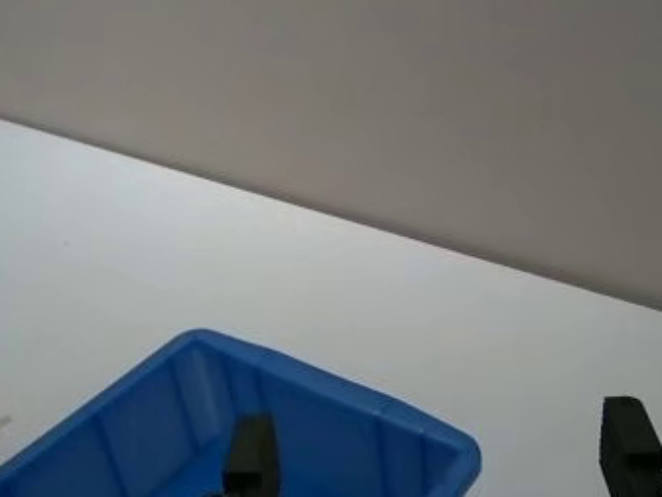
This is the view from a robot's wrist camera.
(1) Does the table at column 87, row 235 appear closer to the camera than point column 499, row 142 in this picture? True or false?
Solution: False.
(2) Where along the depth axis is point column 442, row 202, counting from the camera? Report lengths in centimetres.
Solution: That's 58.1 centimetres.
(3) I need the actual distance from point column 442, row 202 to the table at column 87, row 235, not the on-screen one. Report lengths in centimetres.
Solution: roughly 30.0 centimetres
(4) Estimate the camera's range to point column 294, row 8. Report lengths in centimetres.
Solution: Depth: 58.6 centimetres.
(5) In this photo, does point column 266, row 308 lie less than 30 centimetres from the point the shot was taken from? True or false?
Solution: False.
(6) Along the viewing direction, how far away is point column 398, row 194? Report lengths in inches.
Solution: I'd say 23.8 inches.
